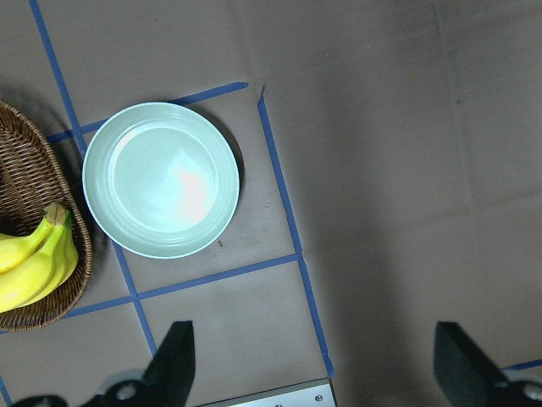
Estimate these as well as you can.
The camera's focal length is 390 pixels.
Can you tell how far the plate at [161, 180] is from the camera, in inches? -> 20.1 in
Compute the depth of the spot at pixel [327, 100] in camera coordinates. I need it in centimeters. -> 49.8 cm
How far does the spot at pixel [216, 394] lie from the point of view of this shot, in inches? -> 22.4 in
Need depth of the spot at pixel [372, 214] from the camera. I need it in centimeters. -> 52.4 cm
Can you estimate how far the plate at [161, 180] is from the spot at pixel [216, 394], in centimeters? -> 31.9 cm
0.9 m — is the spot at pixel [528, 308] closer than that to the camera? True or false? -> true
